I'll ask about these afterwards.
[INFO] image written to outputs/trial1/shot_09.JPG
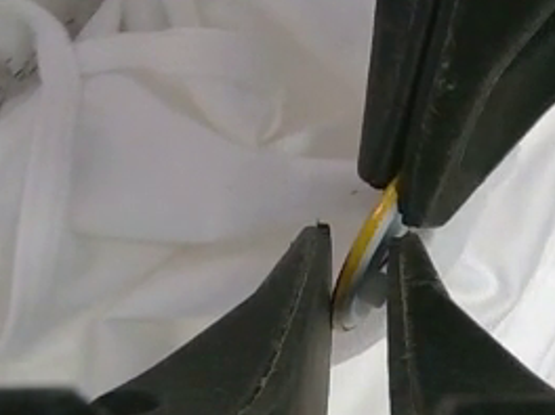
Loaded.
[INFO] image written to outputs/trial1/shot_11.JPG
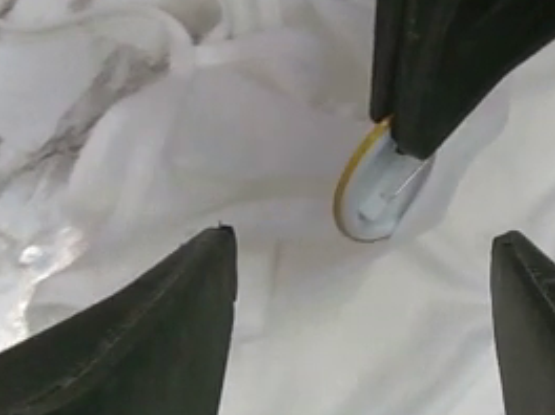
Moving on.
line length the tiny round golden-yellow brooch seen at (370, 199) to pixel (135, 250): 113 millimetres
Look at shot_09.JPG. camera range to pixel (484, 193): 256 millimetres
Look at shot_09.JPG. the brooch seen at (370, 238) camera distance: 132 millimetres
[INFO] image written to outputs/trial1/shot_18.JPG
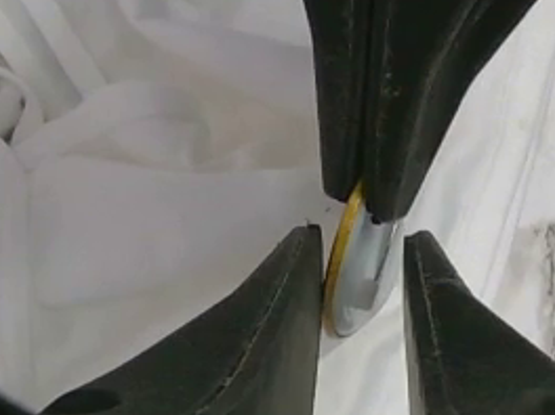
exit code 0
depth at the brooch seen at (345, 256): 144 millimetres
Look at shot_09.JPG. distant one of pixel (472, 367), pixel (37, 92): Pixel (37, 92)
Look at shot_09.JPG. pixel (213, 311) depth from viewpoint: 187 millimetres
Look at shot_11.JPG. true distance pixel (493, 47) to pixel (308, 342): 148 millimetres
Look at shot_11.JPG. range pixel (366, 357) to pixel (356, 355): 4 millimetres
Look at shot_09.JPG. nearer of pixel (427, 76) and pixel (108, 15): Pixel (427, 76)
